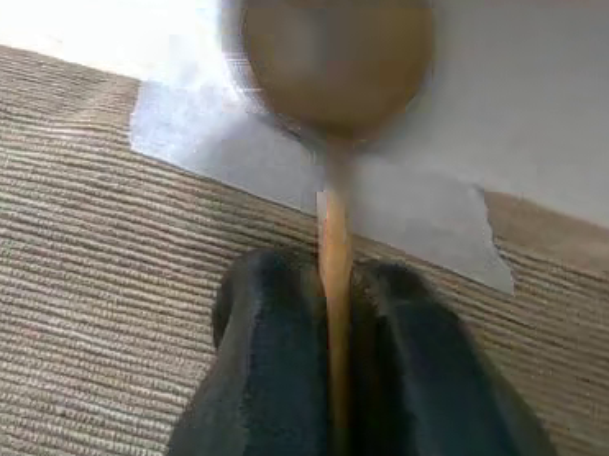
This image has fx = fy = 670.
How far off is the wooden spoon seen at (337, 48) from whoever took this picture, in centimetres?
12.2 centimetres

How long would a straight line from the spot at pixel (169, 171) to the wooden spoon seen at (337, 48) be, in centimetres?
3.9 centimetres

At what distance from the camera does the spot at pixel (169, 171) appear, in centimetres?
10.8 centimetres

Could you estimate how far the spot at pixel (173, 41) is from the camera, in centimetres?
11.8 centimetres

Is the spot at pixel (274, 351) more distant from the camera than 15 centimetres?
no

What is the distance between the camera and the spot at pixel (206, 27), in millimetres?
121 millimetres

